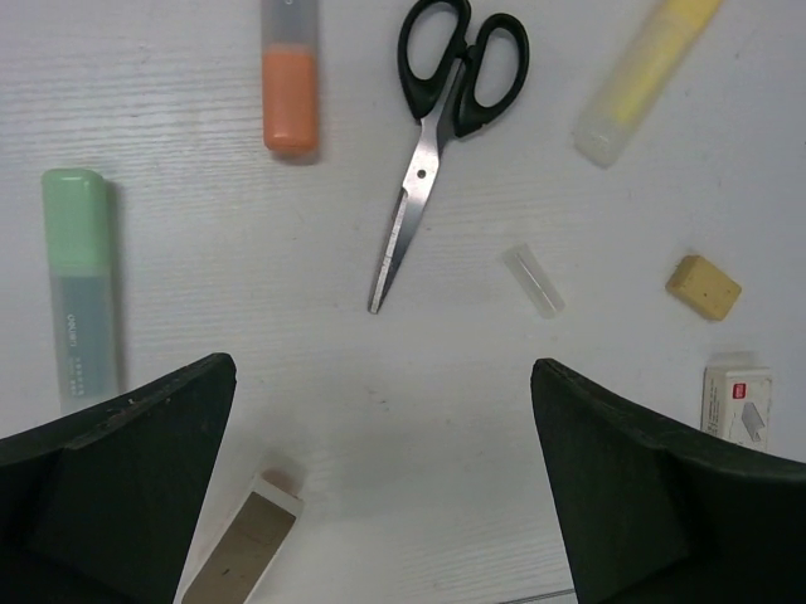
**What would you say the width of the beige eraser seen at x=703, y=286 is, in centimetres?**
2.4 cm.

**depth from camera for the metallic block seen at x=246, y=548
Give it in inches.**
8.3 in.

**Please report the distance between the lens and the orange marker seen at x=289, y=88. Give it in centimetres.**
21.4 cm.

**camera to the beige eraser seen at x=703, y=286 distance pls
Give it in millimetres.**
258 mm.

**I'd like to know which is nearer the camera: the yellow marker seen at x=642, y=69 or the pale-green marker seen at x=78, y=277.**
The pale-green marker.

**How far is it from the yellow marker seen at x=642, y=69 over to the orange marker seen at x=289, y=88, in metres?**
0.174 m.

